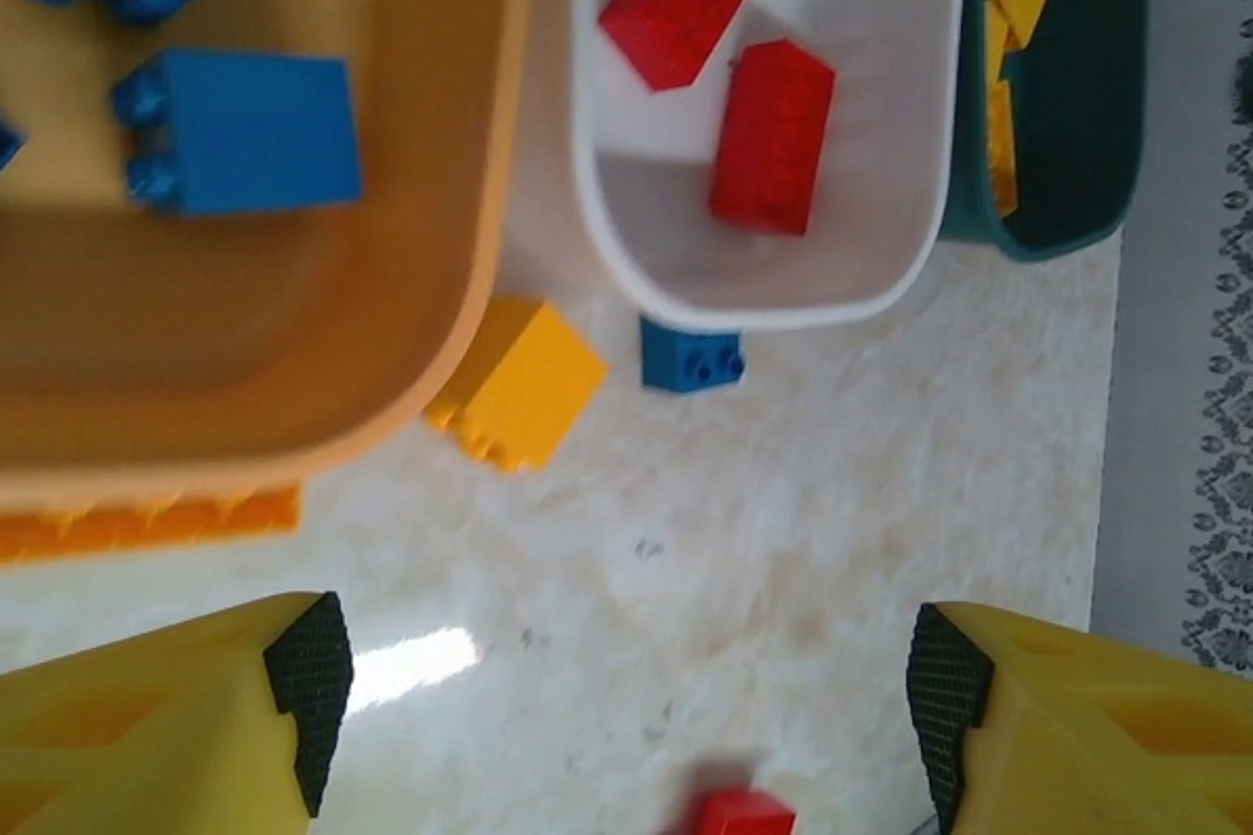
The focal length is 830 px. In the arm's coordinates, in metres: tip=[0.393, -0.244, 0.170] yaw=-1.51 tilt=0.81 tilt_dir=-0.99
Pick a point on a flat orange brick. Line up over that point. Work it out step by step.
Flat orange brick: pixel (144, 524)
Going straight down, the gripper lands at: (328, 489)
Offset right in the image ≈ -0.022 m
Offset up in the image ≈ -0.014 m
Image right, in the arm's axes = (cos(yaw), sin(yaw)) = (cos(-1.51), sin(-1.51)) = (0.061, -0.998)
Image up, in the arm's axes = (-sin(yaw), cos(yaw)) = (0.998, 0.061)
Move = offset right * image right + offset up * image up = -0.022 * (0.061, -0.998) + (-0.014) * (0.998, 0.061) = (-0.015, 0.021) m
Goal = tip + move = (0.393, -0.244) + (-0.015, 0.021) = (0.378, -0.223) m
Length of the move = sqrt((-0.015)^2 + 0.021^2) = 0.026 m
Lined up before moving (within 0.02 m)? 0.026 >= 0.02, so no
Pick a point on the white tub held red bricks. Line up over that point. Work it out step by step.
White tub held red bricks: pixel (774, 131)
Going straight down, the gripper lands at: (328, 489)
Offset right in the image ≈ 0.177 m
Offset up in the image ≈ 0.090 m
Image right, in the arm's axes = (cos(yaw), sin(yaw)) = (cos(-1.51), sin(-1.51)) = (0.061, -0.998)
Image up, in the arm's axes = (-sin(yaw), cos(yaw)) = (0.998, 0.061)
Move = offset right * image right + offset up * image up = 0.177 * (0.061, -0.998) + 0.090 * (0.998, 0.061) = (0.101, -0.171) m
Goal = tip + move = (0.393, -0.244) + (0.101, -0.171) = (0.494, -0.415) m
Length of the move = sqrt(0.101^2 + (-0.171)^2) = 0.199 m
Lined up before moving (within 0.02 m)? 0.199 >= 0.02, so no
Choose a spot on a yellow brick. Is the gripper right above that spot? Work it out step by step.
Yellow brick: pixel (518, 379)
Going straight down, the gripper lands at: (328, 489)
Offset right in the image ≈ 0.066 m
Offset up in the image ≈ 0.012 m
Image right, in the arm's axes = (cos(yaw), sin(yaw)) = (cos(-1.51), sin(-1.51)) = (0.061, -0.998)
Image up, in the arm's axes = (-sin(yaw), cos(yaw)) = (0.998, 0.061)
Move = offset right * image right + offset up * image up = 0.066 * (0.061, -0.998) + 0.012 * (0.998, 0.061) = (0.016, -0.065) m
Goal = tip + move = (0.393, -0.244) + (0.016, -0.065) = (0.409, -0.309) m
Length of the move = sqrt(0.016^2 + (-0.065)^2) = 0.067 m
Lined up (within 0.02 m)? 0.067 >= 0.02, so no
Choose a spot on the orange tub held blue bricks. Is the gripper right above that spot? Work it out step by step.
Orange tub held blue bricks: pixel (249, 131)
Going straight down, the gripper lands at: (328, 489)
Offset right in the image ≈ -0.003 m
Offset up in the image ≈ 0.070 m
Image right, in the arm's axes = (cos(yaw), sin(yaw)) = (cos(-1.51), sin(-1.51)) = (0.061, -0.998)
Image up, in the arm's axes = (-sin(yaw), cos(yaw)) = (0.998, 0.061)
Move = offset right * image right + offset up * image up = -0.003 * (0.061, -0.998) + 0.070 * (0.998, 0.061) = (0.070, 0.007) m
Goal = tip + move = (0.393, -0.244) + (0.070, 0.007) = (0.463, -0.237) m
Length of the move = sqrt(0.070^2 + 0.007^2) = 0.070 m
Lined up (within 0.02 m)? 0.070 >= 0.02, so no
